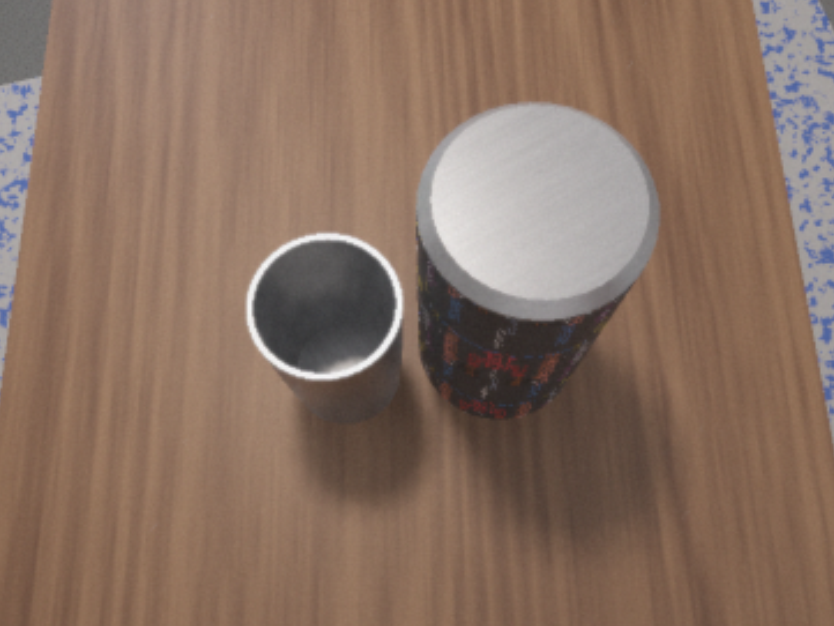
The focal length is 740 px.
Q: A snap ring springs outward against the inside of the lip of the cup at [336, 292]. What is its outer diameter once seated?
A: 1.8 inches
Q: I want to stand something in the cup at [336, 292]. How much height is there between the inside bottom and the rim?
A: 2.9 inches
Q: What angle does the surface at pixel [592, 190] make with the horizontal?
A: 0°
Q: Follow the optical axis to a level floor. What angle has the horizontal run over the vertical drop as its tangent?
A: 21°
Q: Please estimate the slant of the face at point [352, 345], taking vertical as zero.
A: 90°
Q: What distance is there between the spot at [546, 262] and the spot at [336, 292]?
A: 4.5 inches
